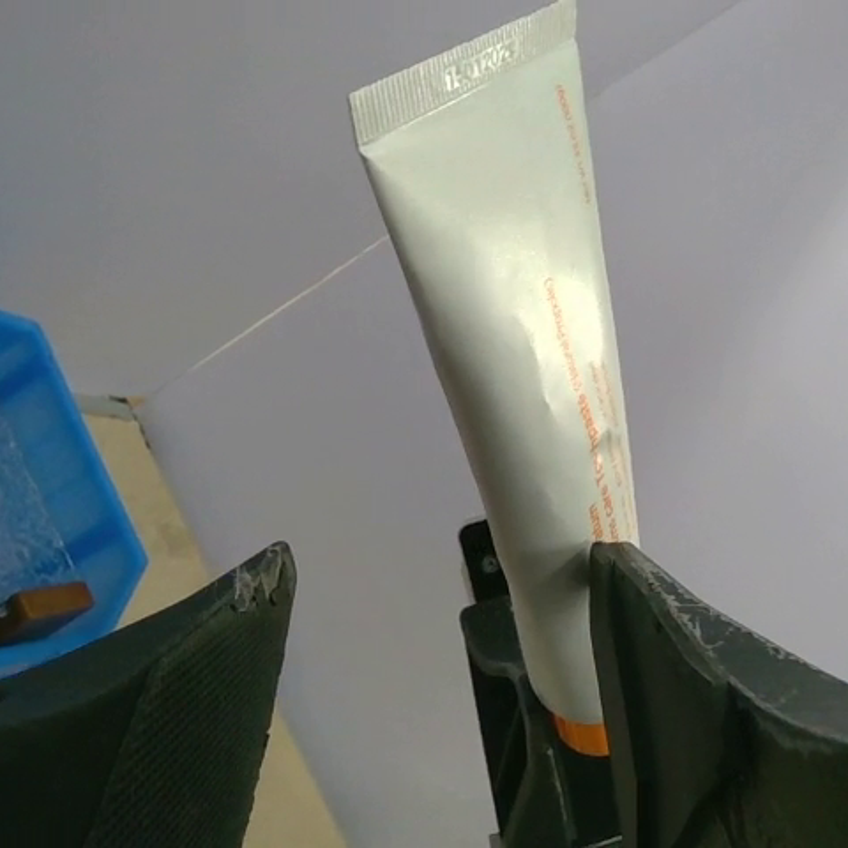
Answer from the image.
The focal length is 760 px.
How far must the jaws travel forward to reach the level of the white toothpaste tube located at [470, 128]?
Around 2.2cm
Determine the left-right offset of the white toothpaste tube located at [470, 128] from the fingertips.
0.4cm to the right
